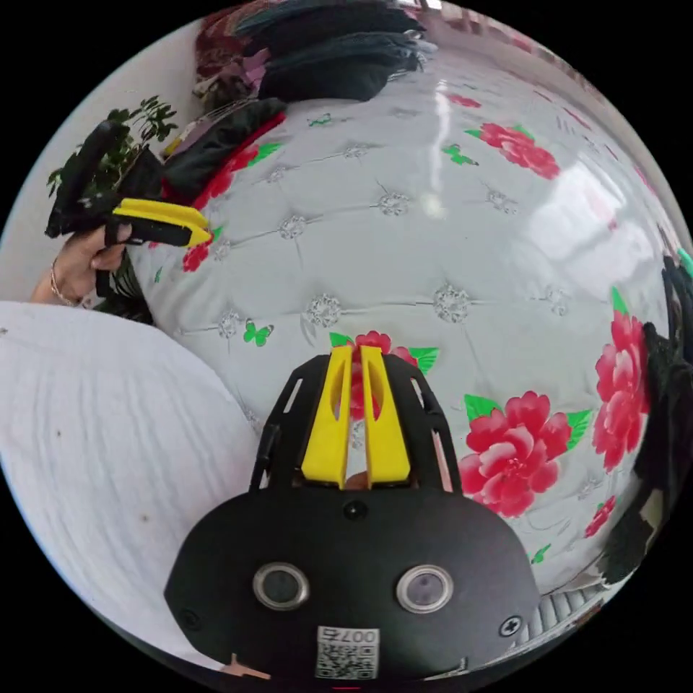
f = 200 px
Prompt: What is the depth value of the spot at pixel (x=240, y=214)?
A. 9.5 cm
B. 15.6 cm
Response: B

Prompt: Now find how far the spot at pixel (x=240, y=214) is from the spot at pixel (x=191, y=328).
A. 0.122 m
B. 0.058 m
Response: A

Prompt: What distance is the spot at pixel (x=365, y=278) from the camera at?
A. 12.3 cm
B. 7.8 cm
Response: A

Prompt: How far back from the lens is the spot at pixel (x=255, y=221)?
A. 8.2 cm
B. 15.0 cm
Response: B

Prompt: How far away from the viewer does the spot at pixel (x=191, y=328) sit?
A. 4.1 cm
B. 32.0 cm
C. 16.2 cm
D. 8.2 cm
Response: C

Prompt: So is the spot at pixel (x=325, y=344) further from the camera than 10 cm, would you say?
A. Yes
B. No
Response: A

